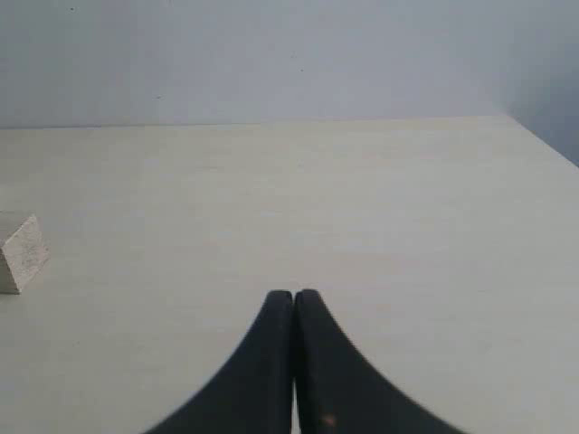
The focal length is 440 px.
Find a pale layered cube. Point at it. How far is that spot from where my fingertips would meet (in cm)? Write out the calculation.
Where the fingertips would meet: pixel (293, 324), depth ≈ 12.0 cm
Pale layered cube: pixel (19, 251), depth ≈ 37.7 cm
Forward = object depth - fingertip depth = 37.7 - 12.0 = 25.7 cm
Right of the fingertips ≈ -22.6 cm
Down from the fingertips ≈ 1.0 cm
Distance = √(forward² + right² + down²) = √(25.7² + (-22.6)² + 1.0²) = 34.2 cm
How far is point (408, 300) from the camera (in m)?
0.379
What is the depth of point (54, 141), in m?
0.631
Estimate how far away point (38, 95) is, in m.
0.654
